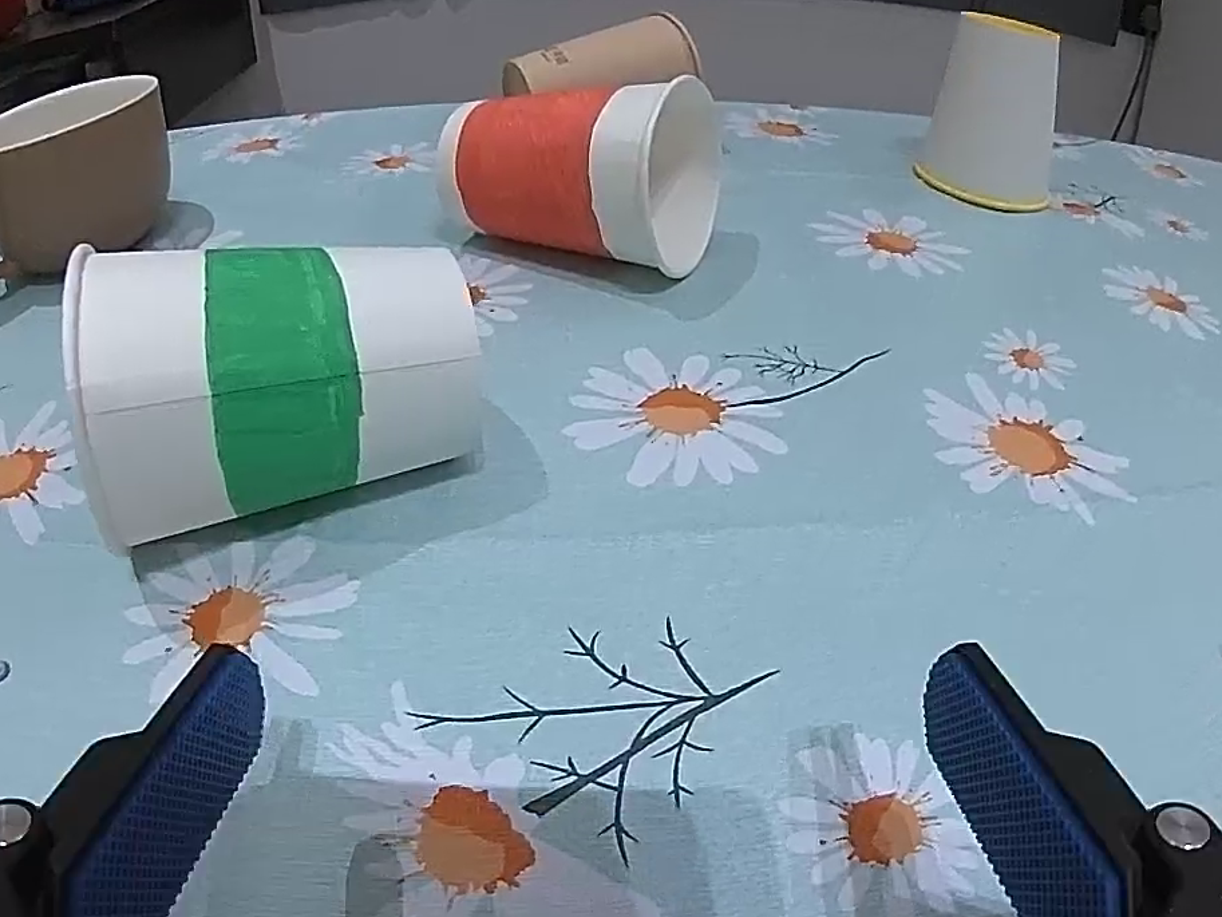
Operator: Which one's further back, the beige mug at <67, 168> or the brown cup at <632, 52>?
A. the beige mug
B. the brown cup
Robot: B
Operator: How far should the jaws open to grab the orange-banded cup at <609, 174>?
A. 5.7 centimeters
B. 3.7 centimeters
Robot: A
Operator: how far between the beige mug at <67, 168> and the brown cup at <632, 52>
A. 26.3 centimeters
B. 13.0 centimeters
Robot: A
